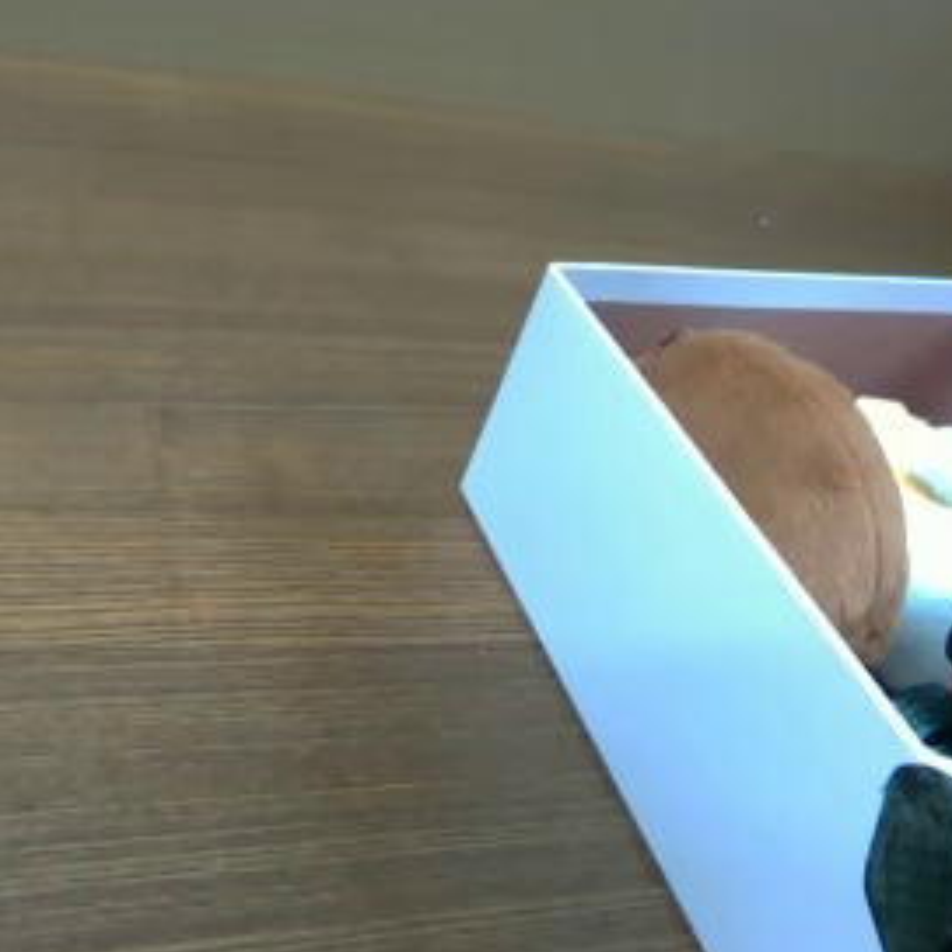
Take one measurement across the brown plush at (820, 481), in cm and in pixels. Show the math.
Real size ≈ 8.7 cm
Endpoints: (707, 333), (905, 591)
Size in pixels = √((905 - 707)² + (591 - 333)²) = 325 px
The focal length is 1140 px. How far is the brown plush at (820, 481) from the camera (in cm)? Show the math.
Distance = focal length × real size / size in pixels = 1140 × 8.7 / 325 = 30.5 cm
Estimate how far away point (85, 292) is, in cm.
42.7
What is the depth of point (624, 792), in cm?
30.1
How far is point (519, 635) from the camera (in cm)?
34.0
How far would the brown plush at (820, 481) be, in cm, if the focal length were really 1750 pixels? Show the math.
Distance = focal length × real size / size in pixels = 1750 × 8.7 / 325 = 46.8 cm
